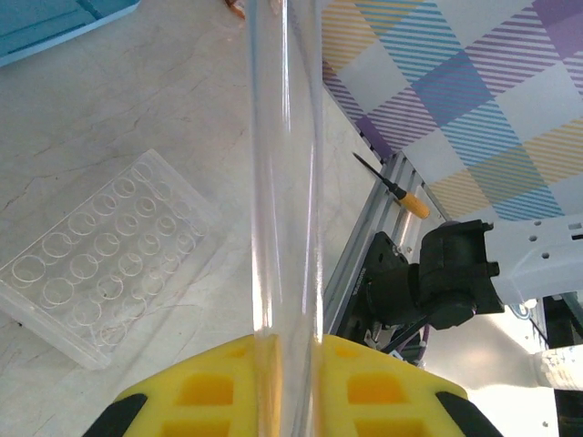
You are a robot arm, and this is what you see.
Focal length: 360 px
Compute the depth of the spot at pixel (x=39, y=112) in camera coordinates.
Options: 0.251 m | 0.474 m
0.251 m

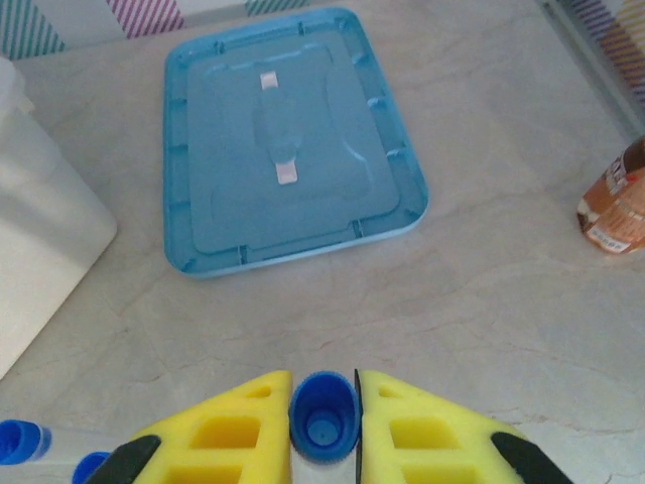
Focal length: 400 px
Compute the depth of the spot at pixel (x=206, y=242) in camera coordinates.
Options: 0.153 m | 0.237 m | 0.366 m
0.366 m

